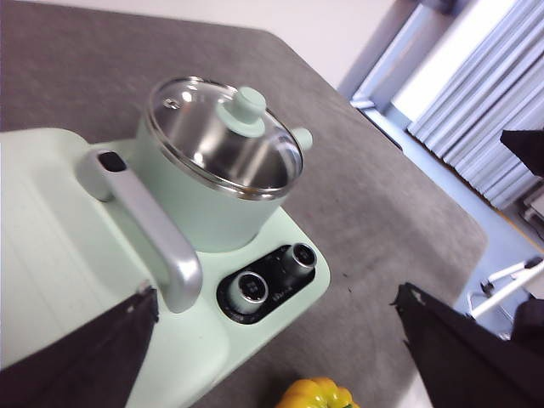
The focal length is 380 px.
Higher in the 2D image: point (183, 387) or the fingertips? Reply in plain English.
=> The fingertips are higher in the 2D image.
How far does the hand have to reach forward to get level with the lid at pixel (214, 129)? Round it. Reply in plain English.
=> In the pointing direction, the distance still to close between the jaws and the lid at pixel (214, 129) is 0.23 metres.
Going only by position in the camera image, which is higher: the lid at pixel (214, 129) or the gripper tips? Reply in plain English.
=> In the camera image, the lid at pixel (214, 129) appears higher than the gripper tips.
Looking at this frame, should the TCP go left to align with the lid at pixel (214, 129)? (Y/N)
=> Y
